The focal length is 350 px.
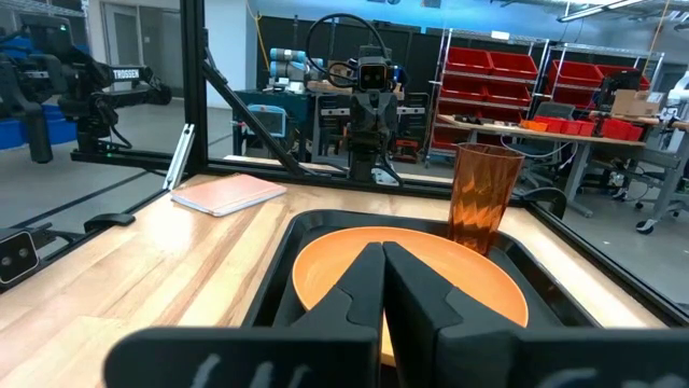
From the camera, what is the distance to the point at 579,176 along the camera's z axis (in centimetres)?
330.6

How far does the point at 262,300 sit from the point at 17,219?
2753 millimetres

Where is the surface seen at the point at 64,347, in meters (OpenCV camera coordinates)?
(-0.237, 0.128, 0.290)

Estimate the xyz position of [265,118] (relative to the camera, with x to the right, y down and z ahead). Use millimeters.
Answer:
(-595, -568, 2559)

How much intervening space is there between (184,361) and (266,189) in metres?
0.659

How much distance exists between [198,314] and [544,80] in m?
4.250

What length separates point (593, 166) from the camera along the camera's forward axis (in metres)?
3.502

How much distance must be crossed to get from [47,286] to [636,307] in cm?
67.6

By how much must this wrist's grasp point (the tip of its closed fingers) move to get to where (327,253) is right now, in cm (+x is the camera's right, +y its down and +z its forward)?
(-3.4, 5.4, 32.3)

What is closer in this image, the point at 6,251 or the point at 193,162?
the point at 6,251

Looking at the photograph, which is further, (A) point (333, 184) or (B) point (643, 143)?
(B) point (643, 143)

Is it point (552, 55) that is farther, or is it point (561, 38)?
point (561, 38)

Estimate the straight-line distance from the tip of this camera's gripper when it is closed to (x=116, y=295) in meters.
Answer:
0.360

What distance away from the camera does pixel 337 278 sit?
0.414 metres

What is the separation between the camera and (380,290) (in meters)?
0.072

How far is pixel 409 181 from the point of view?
79.2cm

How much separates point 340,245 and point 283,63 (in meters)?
2.426

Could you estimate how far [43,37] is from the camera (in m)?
0.621

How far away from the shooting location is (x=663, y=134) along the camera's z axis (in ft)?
9.965

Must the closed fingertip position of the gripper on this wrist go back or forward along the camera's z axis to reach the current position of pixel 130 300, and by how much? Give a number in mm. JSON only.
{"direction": "forward", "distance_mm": 243}

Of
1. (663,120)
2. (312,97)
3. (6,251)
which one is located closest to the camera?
(6,251)

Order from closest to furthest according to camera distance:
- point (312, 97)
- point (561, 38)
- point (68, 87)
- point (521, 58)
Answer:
point (68, 87) < point (312, 97) < point (521, 58) < point (561, 38)

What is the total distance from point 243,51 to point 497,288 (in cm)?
503.6

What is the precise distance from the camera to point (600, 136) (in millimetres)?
3020

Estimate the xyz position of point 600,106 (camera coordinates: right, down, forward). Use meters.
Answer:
(2.532, -0.891, 3.444)

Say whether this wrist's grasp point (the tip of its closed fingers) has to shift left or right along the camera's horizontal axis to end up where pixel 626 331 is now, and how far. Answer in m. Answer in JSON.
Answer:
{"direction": "right", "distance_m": 0.018}

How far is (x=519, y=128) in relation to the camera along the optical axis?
304.1 cm
